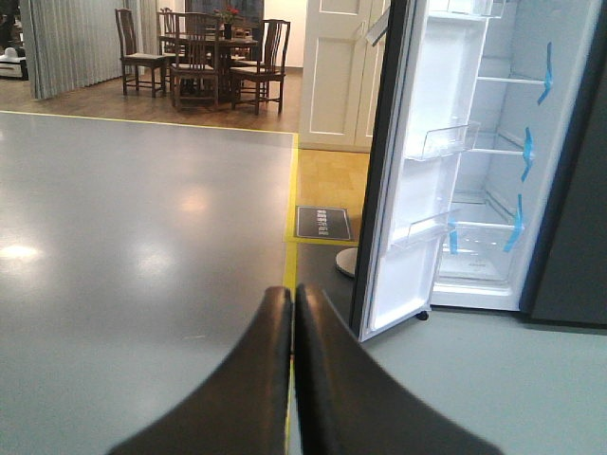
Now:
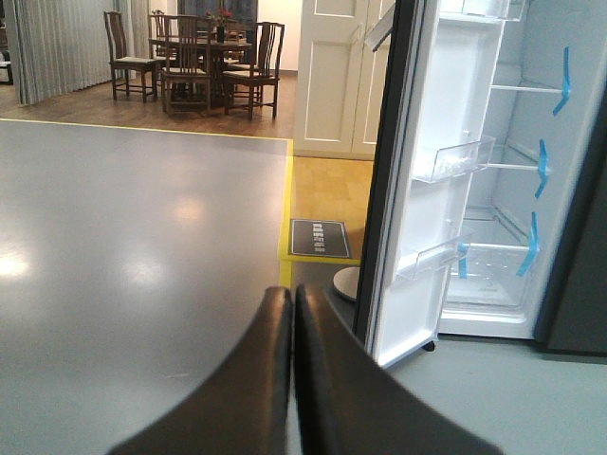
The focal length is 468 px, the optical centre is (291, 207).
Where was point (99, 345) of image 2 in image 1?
[123, 311]
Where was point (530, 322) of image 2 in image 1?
[516, 295]
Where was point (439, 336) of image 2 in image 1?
[432, 307]
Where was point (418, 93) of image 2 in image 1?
[410, 81]
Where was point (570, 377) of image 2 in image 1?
[551, 344]
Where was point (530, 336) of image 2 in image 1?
[516, 307]
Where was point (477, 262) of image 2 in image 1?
[467, 238]
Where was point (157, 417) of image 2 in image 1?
[178, 370]
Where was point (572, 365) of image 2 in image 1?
[553, 334]
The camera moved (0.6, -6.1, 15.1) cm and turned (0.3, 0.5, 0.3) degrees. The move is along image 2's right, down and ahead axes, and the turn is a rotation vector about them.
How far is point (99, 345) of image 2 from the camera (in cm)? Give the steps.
In image 1: (123, 311)
Lens distortion: small
Corrected for the turn = (123, 311) rotated by (-0.3, -0.5, -0.3) degrees = (119, 315)
Shift in y = 315 − 345 = -30 px
Pixels from centre = 315 − 207 = 108 px
Depth = (focal length × move down − pixels from centre × move ahead) ÷ shift = (468 × (-6.1) − 108 × 15.1) ÷ (-30) = (-2854.8 − 1630.8) ÷ (-30) = -4485.6 ÷ (-30) = 149.5 cm
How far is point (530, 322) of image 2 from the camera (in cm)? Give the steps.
In image 1: (516, 295)
Lens distortion: small
Corrected for the turn = (516, 295) rotated by (-0.3, -0.5, -0.3) degrees = (512, 296)
Shift in y = 296 − 322 = -26 px
Pixels from centre = 296 − 207 = 89 px
Depth = (focal length × move down − pixels from centre × move ahead) ÷ shift = (468 × (-6.1) − 89 × 15.1) ÷ (-26) = (-2854.8 − 1343.9) ÷ (-26) = -4198.7 ÷ (-26) = 161.5 cm
